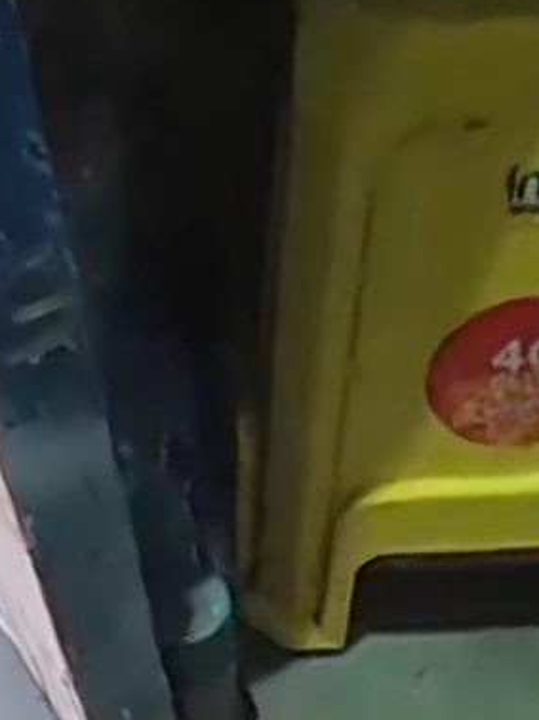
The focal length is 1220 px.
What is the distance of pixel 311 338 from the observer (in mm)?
734

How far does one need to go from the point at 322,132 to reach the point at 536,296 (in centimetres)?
15.5

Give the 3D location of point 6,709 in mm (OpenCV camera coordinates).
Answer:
(-193, 254, 869)

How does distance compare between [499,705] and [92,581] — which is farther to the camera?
[499,705]

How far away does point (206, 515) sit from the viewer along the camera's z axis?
2.852 feet

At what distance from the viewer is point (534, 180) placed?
2.162 ft

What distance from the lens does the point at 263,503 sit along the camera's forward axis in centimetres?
84.4

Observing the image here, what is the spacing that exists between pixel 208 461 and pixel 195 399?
0.046 m

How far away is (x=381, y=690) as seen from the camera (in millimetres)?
869

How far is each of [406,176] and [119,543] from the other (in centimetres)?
24.3

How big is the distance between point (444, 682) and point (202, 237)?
14.53 inches

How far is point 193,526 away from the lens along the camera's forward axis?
0.857 m

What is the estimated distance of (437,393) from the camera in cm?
74.8

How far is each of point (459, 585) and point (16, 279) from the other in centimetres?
60.2

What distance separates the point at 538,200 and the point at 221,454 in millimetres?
321

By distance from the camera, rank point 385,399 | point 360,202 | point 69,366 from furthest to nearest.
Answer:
point 385,399 → point 360,202 → point 69,366

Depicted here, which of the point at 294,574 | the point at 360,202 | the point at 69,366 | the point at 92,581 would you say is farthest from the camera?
the point at 294,574

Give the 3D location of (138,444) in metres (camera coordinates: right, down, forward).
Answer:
(-0.091, 0.059, 0.844)

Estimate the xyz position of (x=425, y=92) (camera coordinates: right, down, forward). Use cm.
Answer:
(7.7, -13.0, 62.4)

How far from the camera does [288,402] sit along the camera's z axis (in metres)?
0.774

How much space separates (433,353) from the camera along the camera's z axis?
726 mm

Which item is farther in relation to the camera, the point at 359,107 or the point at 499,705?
the point at 499,705

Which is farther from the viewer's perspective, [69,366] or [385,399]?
[385,399]
